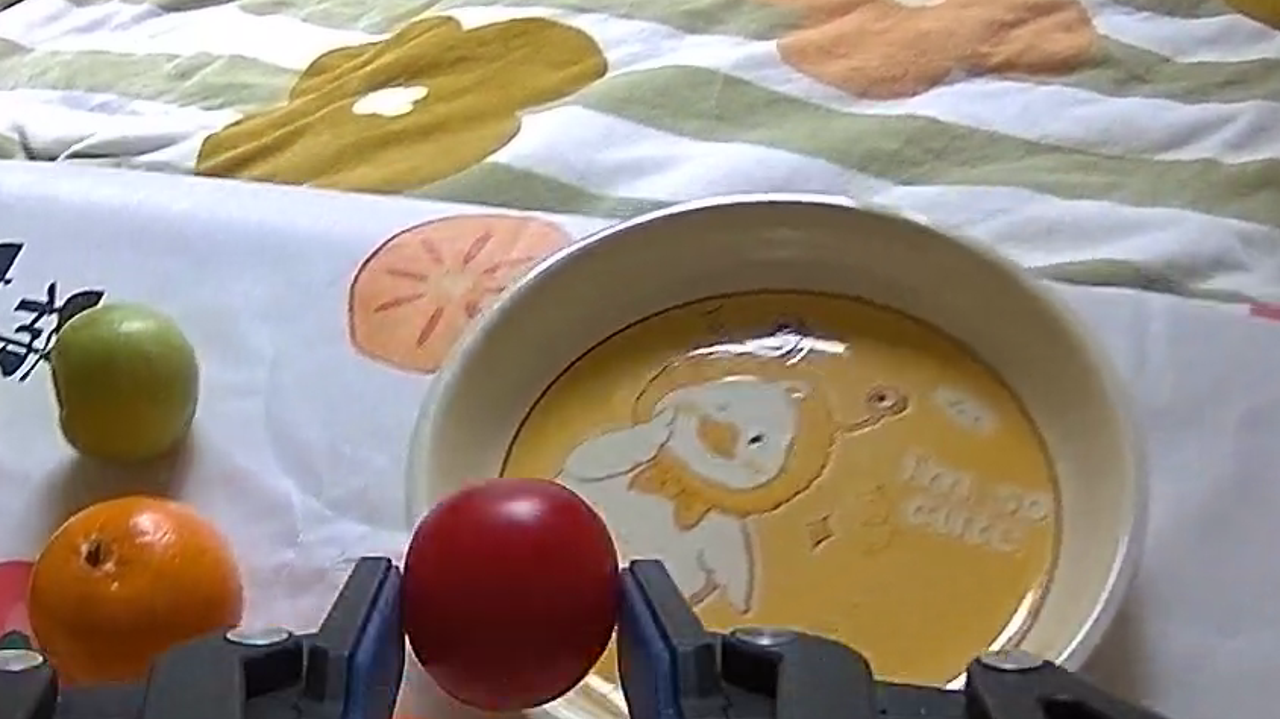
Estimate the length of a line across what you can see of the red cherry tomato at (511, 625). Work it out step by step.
True size ≈ 2.9 cm
Opposite edges: (511, 480), (511, 710)
Apparent size = 710 - 480 = 230 px
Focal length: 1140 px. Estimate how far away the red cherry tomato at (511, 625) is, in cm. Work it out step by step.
Depth = focal length × true size / apparent size = 1140 × 2.9 / 230 = 14.4 cm
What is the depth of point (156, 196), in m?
0.478
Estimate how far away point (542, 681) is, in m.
0.135
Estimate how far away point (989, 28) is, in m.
0.767
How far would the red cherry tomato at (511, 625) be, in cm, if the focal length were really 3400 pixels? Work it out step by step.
Depth = focal length × true size / apparent size = 3400 × 2.9 / 230 = 42.9 cm
